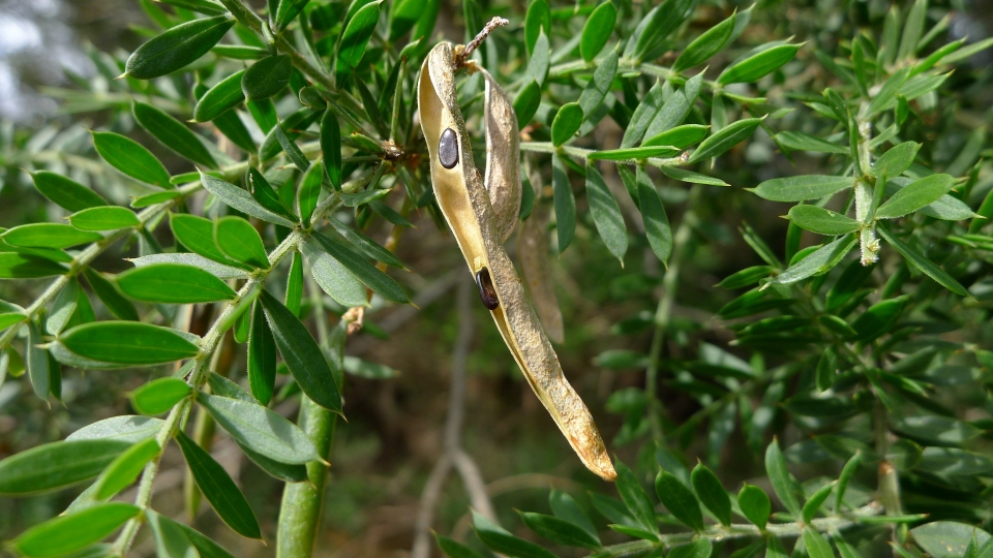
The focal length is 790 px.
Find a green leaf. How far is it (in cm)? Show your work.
Position in the image: (127, 343)
Endpoints: (59, 338), (199, 348)
Size in pixels = sqrt((199 - 59)^2 + (348 - 338)^2) = 140 px
Real size: about 1.5 cm
Depth = focal length * real size / size in pixels = 790 * 1.5 / 140 = 8.5 cm
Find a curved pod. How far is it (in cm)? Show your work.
Position in the image: (495, 259)
Endpoints: (421, 67), (607, 479)
Size in pixels = sqrt((607 - 421)^2 + (479 - 67)^2) = 452 px
Real size: about 5.4 cm
Depth = focal length * real size / size in pixels = 790 * 5.4 / 452 = 9.4 cm
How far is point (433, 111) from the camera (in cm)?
10.0
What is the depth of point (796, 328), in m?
0.12
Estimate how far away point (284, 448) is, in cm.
8.7
